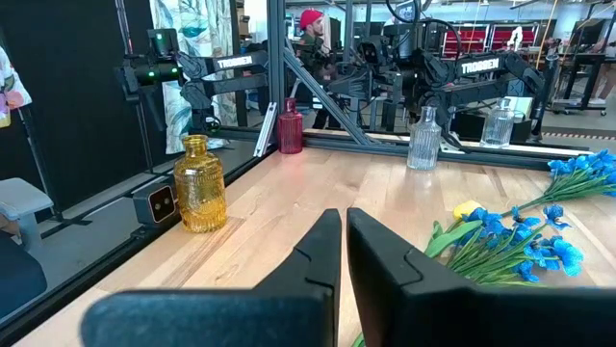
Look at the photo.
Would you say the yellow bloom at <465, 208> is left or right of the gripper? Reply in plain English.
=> The yellow bloom at <465, 208> lies to the gripper's right.
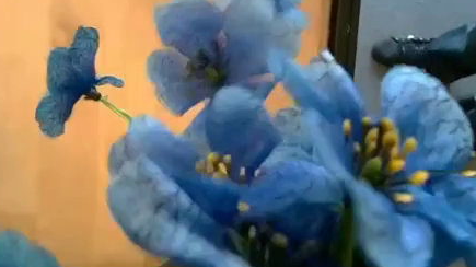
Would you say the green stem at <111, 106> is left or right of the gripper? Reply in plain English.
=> The green stem at <111, 106> lies to the gripper's left.
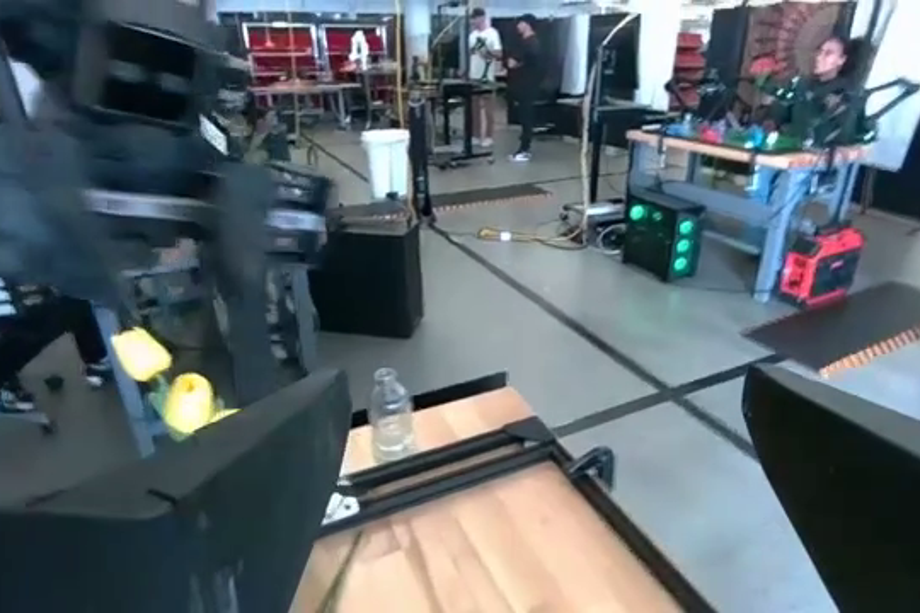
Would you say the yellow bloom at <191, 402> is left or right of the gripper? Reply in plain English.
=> The yellow bloom at <191, 402> lies to the gripper's left.
